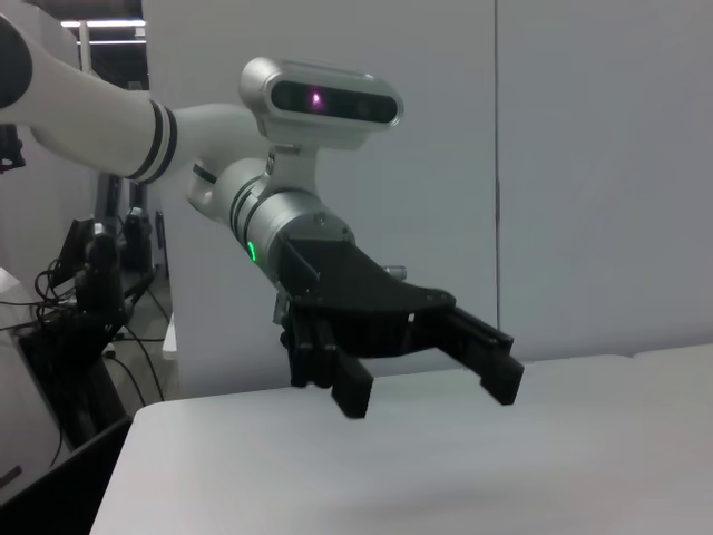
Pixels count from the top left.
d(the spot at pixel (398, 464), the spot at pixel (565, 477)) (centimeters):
14
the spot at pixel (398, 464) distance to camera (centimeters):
59
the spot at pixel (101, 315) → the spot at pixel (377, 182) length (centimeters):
81
